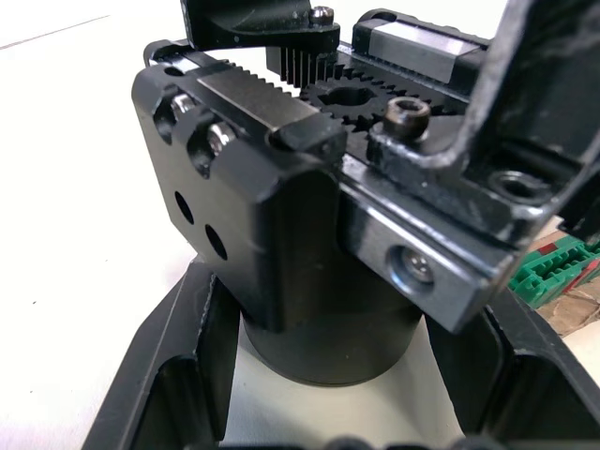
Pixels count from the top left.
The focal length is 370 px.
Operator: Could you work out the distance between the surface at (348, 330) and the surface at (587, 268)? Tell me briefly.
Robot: From the surface at (348, 330) to the surface at (587, 268) it is 7.8 cm.
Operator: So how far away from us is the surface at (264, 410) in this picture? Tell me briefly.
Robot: The surface at (264, 410) has a depth from the camera of 8.9 cm.
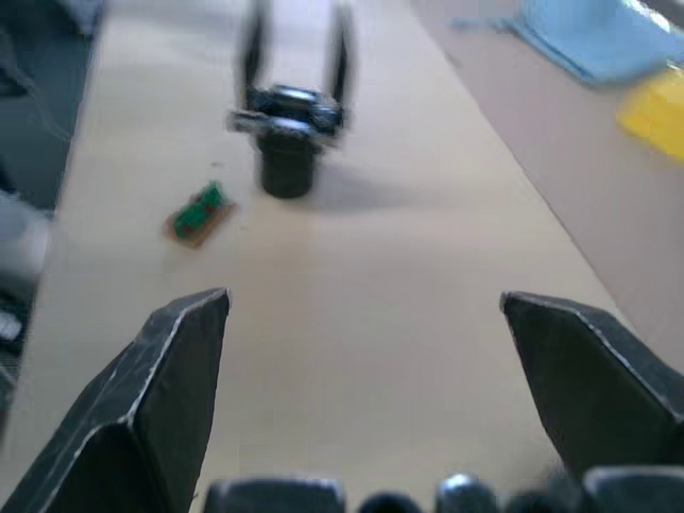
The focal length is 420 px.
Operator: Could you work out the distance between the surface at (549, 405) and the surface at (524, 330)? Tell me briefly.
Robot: From the surface at (549, 405) to the surface at (524, 330) it is 1.7 cm.
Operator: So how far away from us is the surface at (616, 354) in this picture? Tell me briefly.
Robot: The surface at (616, 354) has a depth from the camera of 6.6 cm.
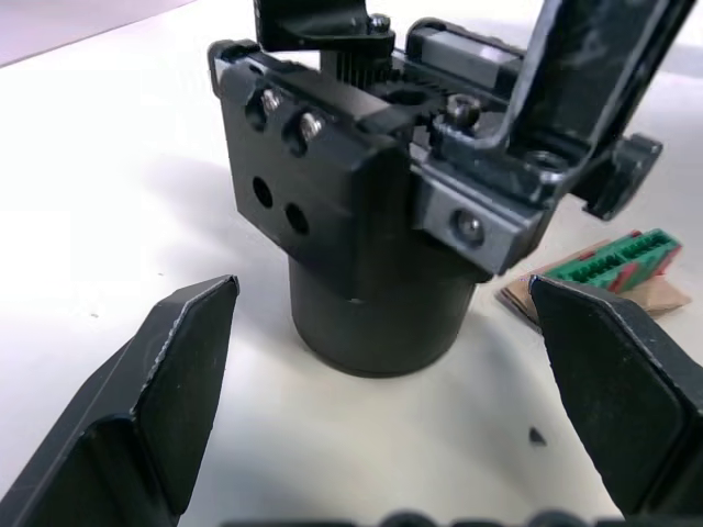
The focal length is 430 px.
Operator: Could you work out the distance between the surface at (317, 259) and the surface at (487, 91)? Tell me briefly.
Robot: From the surface at (317, 259) to the surface at (487, 91) it is 4.4 cm.
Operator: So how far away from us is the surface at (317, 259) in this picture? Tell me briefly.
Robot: The surface at (317, 259) has a depth from the camera of 7.5 cm.
